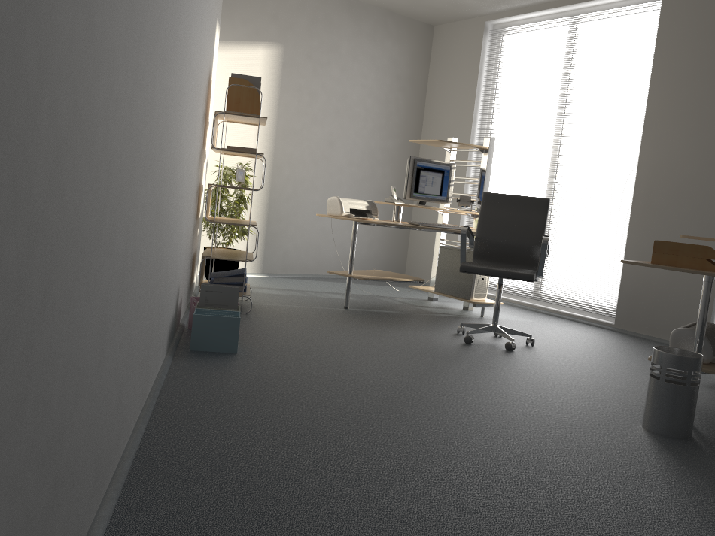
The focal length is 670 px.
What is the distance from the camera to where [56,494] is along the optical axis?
1.24 meters

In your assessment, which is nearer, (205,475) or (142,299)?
(205,475)

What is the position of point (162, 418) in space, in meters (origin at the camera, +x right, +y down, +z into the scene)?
(-0.72, 0.56, 2.48)

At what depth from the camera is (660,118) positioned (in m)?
5.52

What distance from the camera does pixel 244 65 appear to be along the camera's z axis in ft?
21.0

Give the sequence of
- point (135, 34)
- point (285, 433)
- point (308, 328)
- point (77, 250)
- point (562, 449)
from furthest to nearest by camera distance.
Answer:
point (308, 328)
point (562, 449)
point (285, 433)
point (135, 34)
point (77, 250)

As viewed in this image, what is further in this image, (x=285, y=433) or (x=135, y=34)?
(x=285, y=433)

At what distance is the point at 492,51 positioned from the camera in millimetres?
7132

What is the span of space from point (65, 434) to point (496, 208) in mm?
4014

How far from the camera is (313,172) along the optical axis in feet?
23.1

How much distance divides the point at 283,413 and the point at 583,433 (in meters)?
1.28

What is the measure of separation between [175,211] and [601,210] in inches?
172

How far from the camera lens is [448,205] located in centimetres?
635

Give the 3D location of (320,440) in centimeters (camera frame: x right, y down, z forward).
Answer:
(-13, 63, 244)

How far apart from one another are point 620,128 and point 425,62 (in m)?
2.67

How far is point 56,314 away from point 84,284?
0.66 ft

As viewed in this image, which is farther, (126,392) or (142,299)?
(142,299)

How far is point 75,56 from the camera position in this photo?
1.07 m

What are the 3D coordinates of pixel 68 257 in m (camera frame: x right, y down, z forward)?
(-0.50, -0.02, 1.15)

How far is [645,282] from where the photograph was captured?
560cm

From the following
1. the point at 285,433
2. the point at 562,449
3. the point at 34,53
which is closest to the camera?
the point at 34,53

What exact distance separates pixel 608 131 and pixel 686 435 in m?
3.72

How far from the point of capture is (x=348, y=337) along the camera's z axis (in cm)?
428
